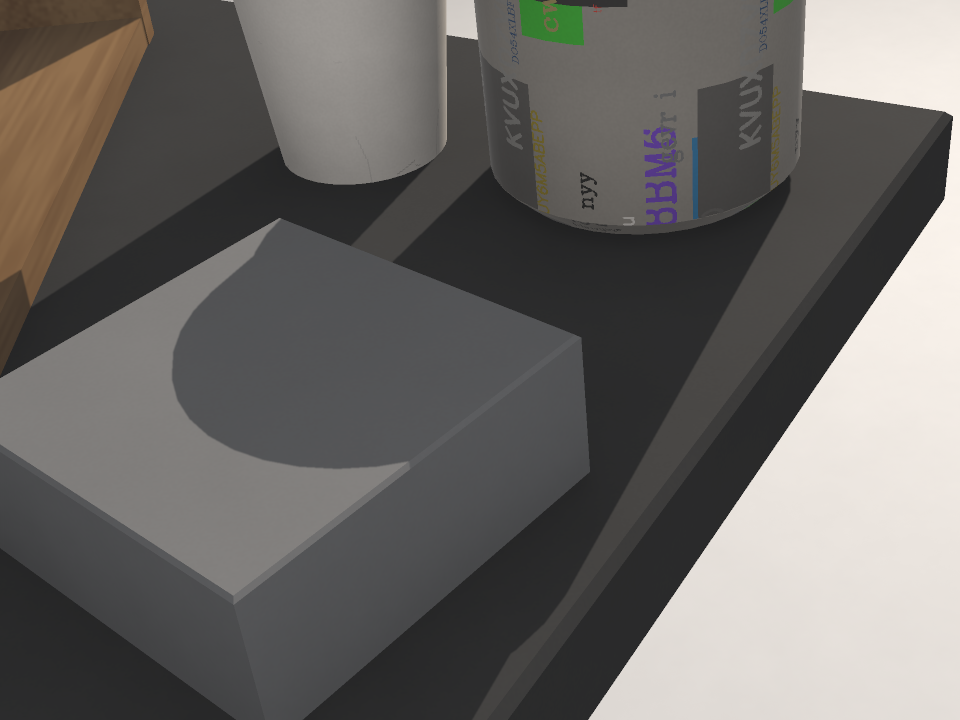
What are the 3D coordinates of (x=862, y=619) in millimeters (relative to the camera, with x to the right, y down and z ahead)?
(380, 258, 1400)

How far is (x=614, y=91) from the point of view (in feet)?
1.058

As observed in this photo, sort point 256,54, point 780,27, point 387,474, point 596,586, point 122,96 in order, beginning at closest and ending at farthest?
point 387,474 → point 596,586 → point 780,27 → point 256,54 → point 122,96

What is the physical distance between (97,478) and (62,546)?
0.021 m

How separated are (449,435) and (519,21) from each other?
0.418 feet

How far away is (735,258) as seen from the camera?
337mm

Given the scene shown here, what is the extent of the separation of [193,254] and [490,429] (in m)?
0.146

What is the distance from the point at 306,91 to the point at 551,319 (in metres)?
0.099

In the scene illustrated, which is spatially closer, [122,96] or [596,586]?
[596,586]

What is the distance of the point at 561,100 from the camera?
1.080ft

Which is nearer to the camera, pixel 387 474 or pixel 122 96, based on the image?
pixel 387 474

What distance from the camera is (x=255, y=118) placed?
0.428 m

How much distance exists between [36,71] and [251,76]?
2.68 inches

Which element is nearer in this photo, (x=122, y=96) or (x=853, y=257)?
(x=853, y=257)

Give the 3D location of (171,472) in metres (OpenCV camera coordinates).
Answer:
(-0.052, 0.019, 0.235)

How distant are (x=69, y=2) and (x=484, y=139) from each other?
0.170 meters

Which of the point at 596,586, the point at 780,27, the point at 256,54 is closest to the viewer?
the point at 596,586

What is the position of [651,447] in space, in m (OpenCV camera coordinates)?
(0.034, 0.018, 0.282)

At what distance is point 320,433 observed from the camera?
0.240 metres

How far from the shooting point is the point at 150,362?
26.3cm

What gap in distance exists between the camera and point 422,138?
0.387 m

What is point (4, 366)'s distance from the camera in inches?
12.94

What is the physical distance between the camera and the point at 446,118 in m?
0.399
